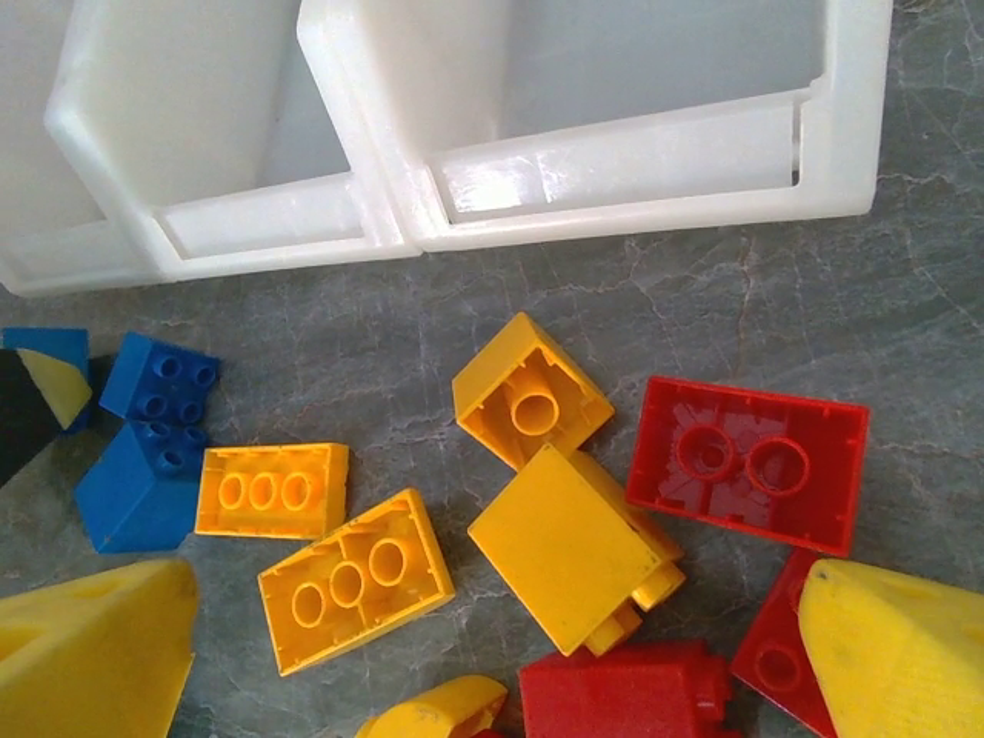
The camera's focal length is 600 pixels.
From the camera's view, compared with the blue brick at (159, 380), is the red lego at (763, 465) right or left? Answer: right
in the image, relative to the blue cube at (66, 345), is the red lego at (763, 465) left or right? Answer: right
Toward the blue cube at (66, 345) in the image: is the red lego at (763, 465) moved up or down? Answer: up
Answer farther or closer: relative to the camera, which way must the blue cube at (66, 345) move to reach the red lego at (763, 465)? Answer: closer
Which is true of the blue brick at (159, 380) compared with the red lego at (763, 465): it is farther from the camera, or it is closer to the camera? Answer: farther
